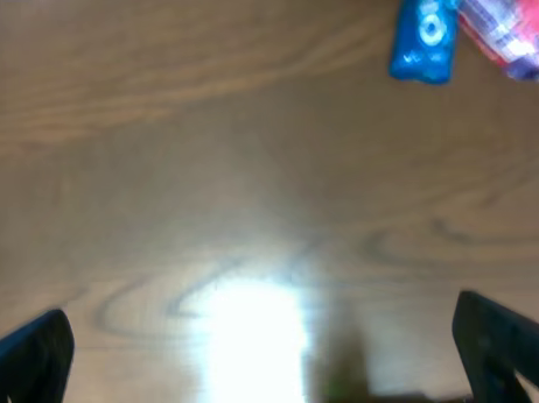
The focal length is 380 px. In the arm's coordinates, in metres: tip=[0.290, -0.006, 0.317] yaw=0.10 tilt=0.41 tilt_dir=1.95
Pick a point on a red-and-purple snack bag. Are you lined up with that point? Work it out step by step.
Red-and-purple snack bag: at (536, 23)
Going straight down, the gripper lands at: (288, 214)
Gap right in the picture ~ 0.216 m
Gap up in the picture ~ 0.175 m
Picture right, in the arm's axes = (cos(yaw), sin(yaw)) = (cos(0.10), sin(0.10)) = (0.995, 0.100)
Picture up, in the arm's axes = (-sin(yaw), cos(yaw)) = (-0.100, 0.995)
Move = gap right * picture right + gap up * picture up = 0.216 * (0.995, 0.100) + 0.175 * (-0.100, 0.995) = (0.197, 0.196) m
New position = tip + move = (0.290, -0.006) + (0.197, 0.196) = (0.487, 0.190) m
Distance to move = sqrt(0.197**2 + 0.196**2) = 0.278 m
Lined up (within 0.02 m)? 0.278 >= 0.02, so no
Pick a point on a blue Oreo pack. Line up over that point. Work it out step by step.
Blue Oreo pack: at (426, 23)
Going straight down, the gripper lands at: (288, 214)
Gap right in the picture ~ 0.133 m
Gap up in the picture ~ 0.190 m
Picture right, in the arm's axes = (cos(yaw), sin(yaw)) = (cos(0.10), sin(0.10)) = (0.995, 0.100)
Picture up, in the arm's axes = (-sin(yaw), cos(yaw)) = (-0.100, 0.995)
Move = gap right * picture right + gap up * picture up = 0.133 * (0.995, 0.100) + 0.190 * (-0.100, 0.995) = (0.113, 0.202) m
New position = tip + move = (0.290, -0.006) + (0.113, 0.202) = (0.403, 0.196) m
Distance to move = sqrt(0.113**2 + 0.202**2) = 0.231 m
Lined up to begin with (within 0.02 m)? 0.231 >= 0.02, so no
